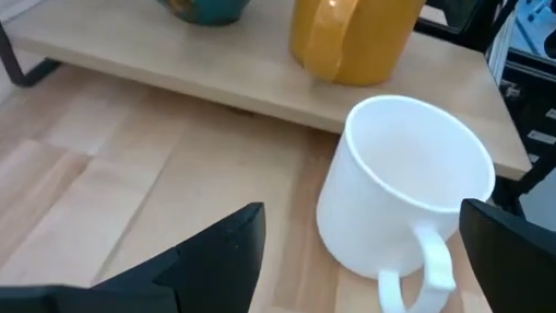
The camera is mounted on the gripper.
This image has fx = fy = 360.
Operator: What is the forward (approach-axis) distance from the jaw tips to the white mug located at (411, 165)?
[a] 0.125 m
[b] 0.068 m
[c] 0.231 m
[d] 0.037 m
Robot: a
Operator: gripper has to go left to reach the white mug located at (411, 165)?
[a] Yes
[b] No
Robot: b
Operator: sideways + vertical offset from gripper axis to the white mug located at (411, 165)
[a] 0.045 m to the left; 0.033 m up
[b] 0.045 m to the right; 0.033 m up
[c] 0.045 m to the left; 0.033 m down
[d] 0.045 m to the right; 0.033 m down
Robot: d
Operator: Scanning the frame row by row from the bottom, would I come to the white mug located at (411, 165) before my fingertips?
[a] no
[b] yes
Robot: a
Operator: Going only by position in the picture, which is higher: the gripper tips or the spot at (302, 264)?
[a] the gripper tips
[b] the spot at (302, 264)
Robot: a
